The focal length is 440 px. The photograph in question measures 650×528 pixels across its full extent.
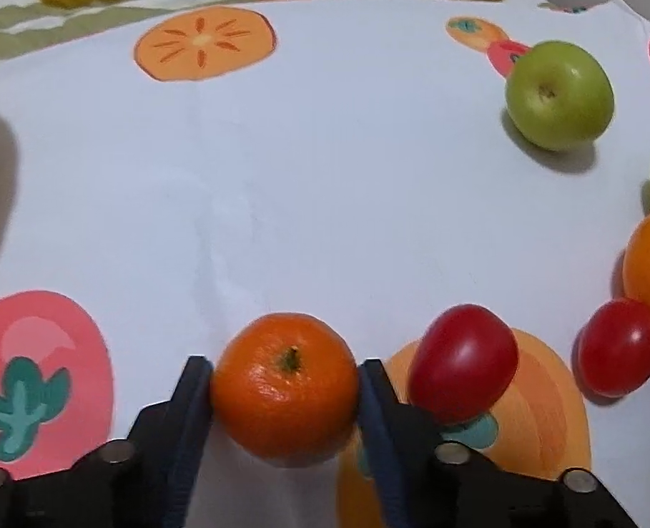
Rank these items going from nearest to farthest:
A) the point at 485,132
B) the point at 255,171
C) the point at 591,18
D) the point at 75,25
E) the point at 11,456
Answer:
1. the point at 11,456
2. the point at 255,171
3. the point at 485,132
4. the point at 591,18
5. the point at 75,25

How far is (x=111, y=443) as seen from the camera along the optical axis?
75 mm

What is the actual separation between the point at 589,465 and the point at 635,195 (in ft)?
0.455

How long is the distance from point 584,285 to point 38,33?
0.788 m

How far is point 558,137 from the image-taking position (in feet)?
0.557

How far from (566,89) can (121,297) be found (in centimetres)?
19.4

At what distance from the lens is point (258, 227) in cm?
15.8

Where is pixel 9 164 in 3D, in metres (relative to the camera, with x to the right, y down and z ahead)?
(-0.150, -0.048, 0.168)

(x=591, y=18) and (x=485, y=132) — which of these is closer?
(x=485, y=132)

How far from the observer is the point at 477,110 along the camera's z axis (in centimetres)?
20.2

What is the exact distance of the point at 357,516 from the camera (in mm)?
110

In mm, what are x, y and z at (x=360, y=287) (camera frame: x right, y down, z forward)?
(12, 8, 148)

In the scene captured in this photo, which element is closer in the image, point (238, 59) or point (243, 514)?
point (243, 514)

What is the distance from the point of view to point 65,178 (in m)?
0.165

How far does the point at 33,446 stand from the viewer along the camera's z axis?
0.110 metres

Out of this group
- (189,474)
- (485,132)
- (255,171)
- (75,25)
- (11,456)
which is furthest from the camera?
(75,25)

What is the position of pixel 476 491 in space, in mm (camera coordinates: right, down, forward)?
(28, 40, 68)

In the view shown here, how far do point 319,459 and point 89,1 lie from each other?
0.820 m

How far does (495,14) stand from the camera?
264 millimetres

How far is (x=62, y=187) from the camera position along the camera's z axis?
16.3 centimetres

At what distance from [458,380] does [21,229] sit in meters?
0.171

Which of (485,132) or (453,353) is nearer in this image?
(453,353)

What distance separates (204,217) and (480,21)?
23.3 centimetres
